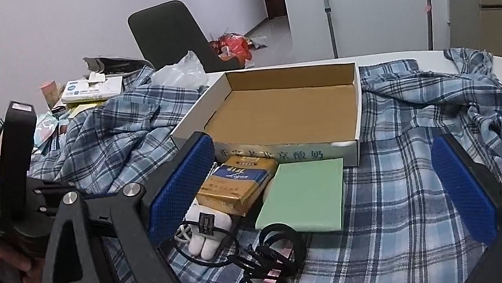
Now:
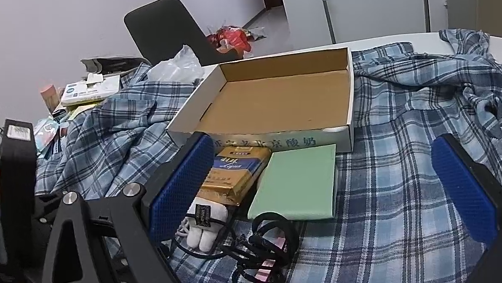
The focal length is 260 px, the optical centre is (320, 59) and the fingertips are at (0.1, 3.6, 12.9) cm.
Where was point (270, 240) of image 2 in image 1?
[278, 251]
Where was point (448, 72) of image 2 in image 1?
[454, 91]
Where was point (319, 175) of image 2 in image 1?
[327, 188]
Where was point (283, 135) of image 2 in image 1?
[291, 147]
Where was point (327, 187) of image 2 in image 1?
[334, 200]
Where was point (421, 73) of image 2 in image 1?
[427, 91]
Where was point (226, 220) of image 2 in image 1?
[230, 230]
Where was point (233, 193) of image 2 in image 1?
[239, 204]
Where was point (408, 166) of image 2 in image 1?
[413, 182]
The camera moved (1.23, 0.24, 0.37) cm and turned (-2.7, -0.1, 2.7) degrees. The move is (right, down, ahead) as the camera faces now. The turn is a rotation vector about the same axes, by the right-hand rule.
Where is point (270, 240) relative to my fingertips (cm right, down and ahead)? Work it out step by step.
Match in image 1: (278, 251)
Lens distortion: too large to triangulate
Depth by eye ≈ 18.2 cm
Right of the camera ≈ -4.3 cm
Down from the camera ≈ 15.7 cm
Offset = (right, down, depth) - fingertips = (-4.3, 15.7, 18.2) - (0.1, 3.6, 12.9) = (-4.4, 12.1, 5.3) cm
Is that point where the fingertips would close? no
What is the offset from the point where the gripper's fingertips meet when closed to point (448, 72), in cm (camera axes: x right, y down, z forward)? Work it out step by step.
Match in image 1: (454, 91)
Lens distortion: too large to triangulate
Depth by eye ≈ 29.1 cm
Right of the camera ≈ 15.8 cm
Down from the camera ≈ 1.6 cm
Offset = (right, down, depth) - fingertips = (15.8, 1.6, 29.1) - (0.1, 3.6, 12.9) = (15.7, -2.0, 16.2) cm
Is that point where the fingertips would close? no
